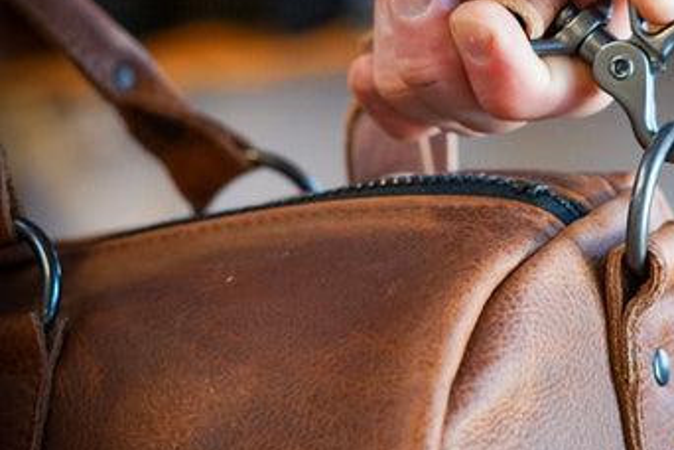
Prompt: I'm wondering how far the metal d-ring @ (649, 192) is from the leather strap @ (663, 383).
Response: about 4.4 centimetres

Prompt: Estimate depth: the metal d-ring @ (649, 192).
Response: about 46.7 centimetres

